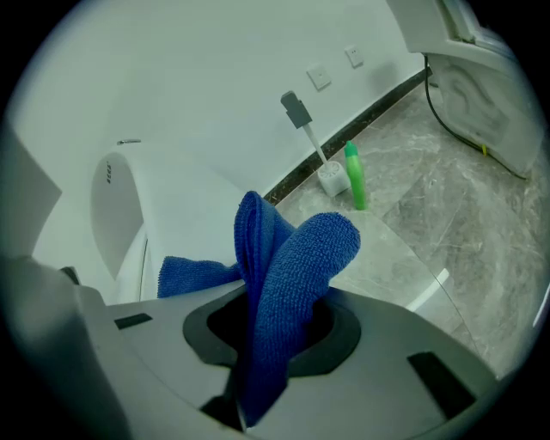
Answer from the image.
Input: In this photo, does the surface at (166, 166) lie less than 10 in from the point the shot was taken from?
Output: No.
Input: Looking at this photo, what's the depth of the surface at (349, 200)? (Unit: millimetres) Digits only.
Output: 463
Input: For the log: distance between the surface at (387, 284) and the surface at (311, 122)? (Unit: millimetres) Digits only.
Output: 661
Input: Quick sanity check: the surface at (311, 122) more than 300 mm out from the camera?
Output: Yes.
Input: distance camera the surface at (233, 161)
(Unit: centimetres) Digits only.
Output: 50.5
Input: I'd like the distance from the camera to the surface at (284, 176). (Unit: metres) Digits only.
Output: 0.617
